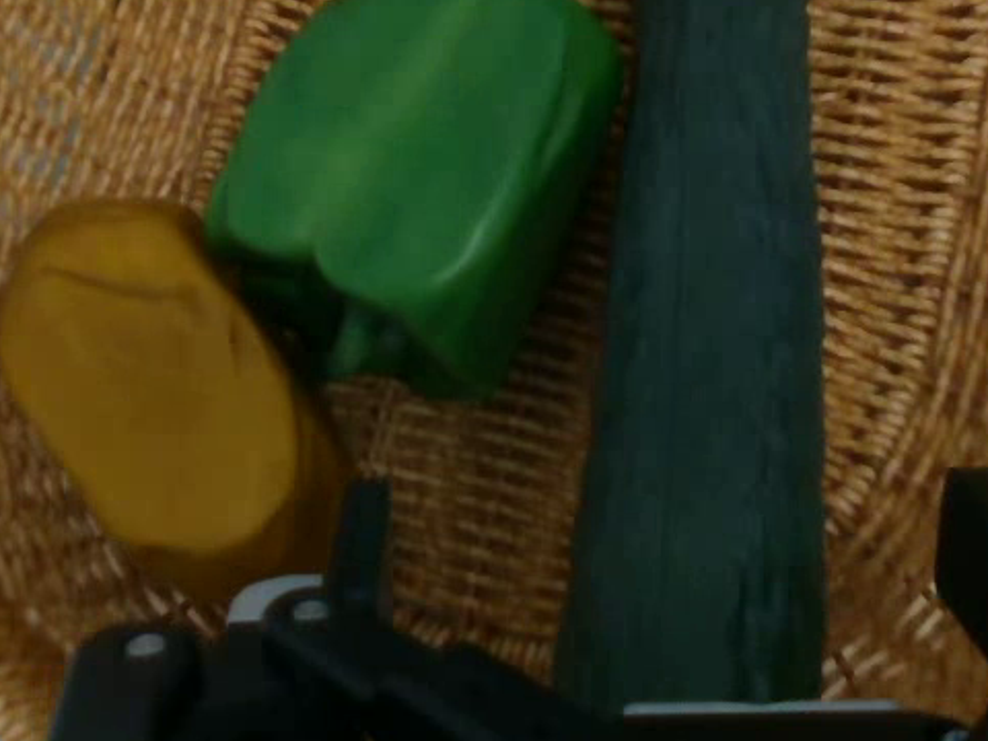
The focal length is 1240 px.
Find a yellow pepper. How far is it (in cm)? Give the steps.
Position in the image: (163, 390)
Endpoints: (68, 474), (268, 336)
Size in the image = √((268 − 68)² + (474 − 336)²) = 243 px
Physical size ≈ 4.4 cm
Distance from the camera = focal length × physical size / size in the image = 1240 × 4.4 / 243 = 22.5 cm
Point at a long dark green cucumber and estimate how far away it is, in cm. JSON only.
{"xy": [707, 350], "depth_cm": 20.0}
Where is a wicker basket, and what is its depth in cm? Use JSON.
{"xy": [954, 184], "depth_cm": 27.6}
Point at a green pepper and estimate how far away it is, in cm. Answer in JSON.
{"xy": [416, 161], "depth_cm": 22.7}
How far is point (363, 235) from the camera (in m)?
0.225
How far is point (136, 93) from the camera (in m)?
0.299
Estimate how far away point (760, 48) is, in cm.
22.3
